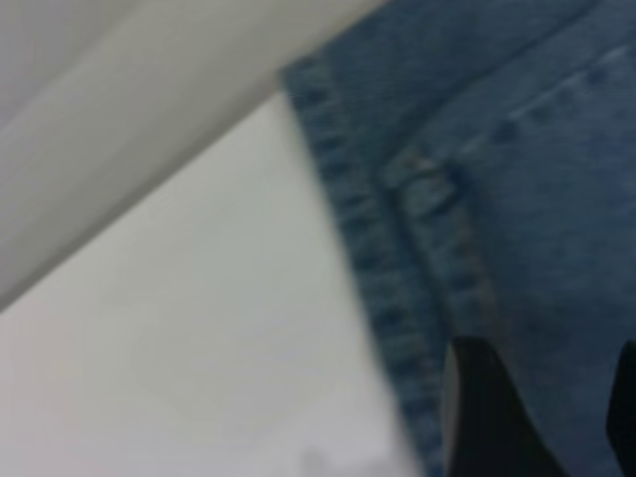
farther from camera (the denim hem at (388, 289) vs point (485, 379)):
denim hem at (388, 289)
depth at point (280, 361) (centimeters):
23
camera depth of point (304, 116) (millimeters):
244
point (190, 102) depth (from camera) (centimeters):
26
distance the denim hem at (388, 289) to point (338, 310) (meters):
0.02
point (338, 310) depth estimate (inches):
9
